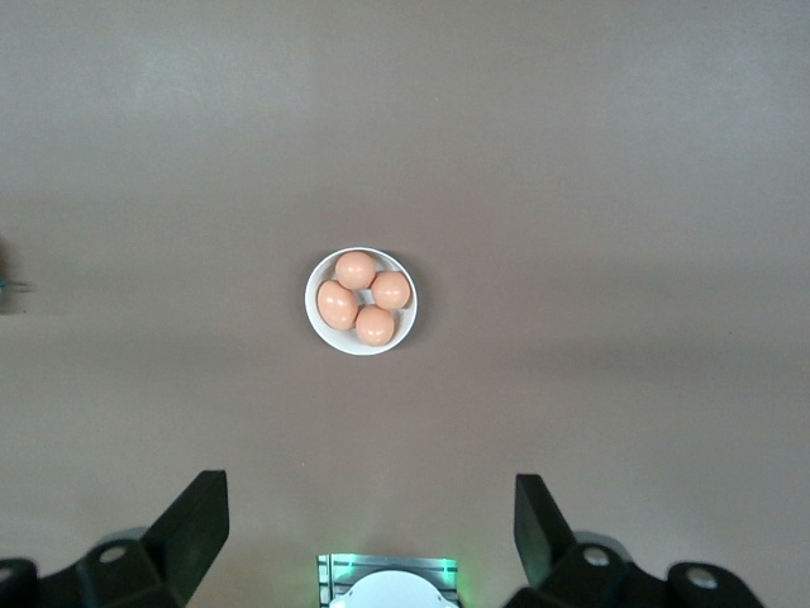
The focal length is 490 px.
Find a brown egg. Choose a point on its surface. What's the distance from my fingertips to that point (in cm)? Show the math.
Where the fingertips would meet: at (375, 484), depth ≈ 16.4 cm
Brown egg: at (375, 322), depth ≈ 52.5 cm
Ahead = object depth − fingertip depth = 52.5 − 16.4 = 36.1 cm
Right of the fingertips ≈ -2.4 cm
Down from the fingertips ≈ -4.2 cm
Distance = √(ahead² + right² + down²) = √(36.1² + (-2.4)² + (-4.2)²) = 36.4 cm
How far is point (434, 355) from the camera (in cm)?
58.6
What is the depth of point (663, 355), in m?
0.573
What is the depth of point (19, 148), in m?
0.536
